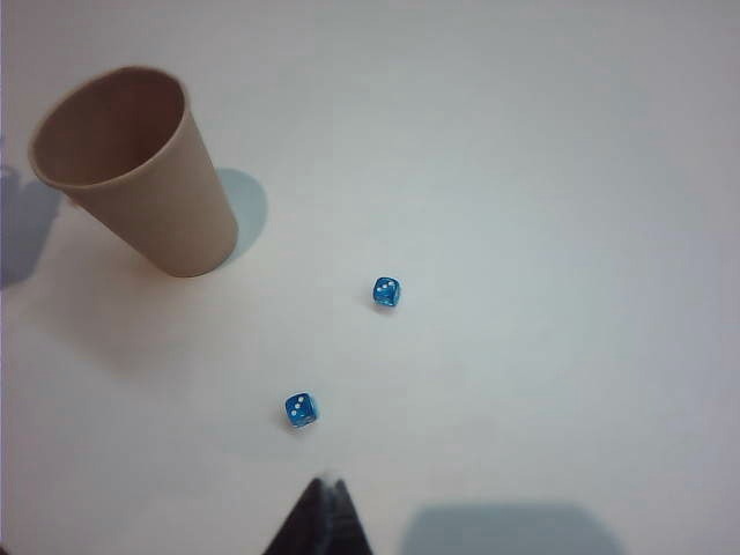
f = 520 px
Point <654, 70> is 0 mm above the work surface.
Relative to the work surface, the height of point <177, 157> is 86 mm.
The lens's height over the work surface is 249 mm.
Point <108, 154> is 61 mm above the work surface.
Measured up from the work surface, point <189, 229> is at 42 mm.
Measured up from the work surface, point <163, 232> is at 48 mm.
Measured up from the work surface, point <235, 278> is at 0 mm.
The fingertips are 150 mm off the work surface.
